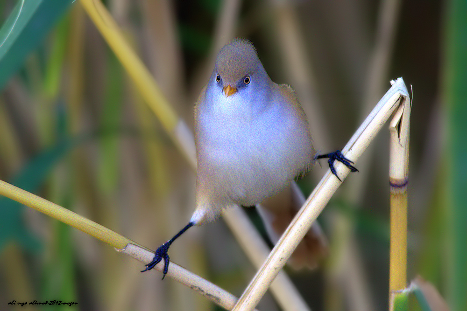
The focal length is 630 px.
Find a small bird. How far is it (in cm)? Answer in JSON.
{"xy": [250, 147], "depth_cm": 28.4}
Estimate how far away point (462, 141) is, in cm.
25.0
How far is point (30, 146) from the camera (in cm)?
42.1
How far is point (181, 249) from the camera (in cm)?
39.4
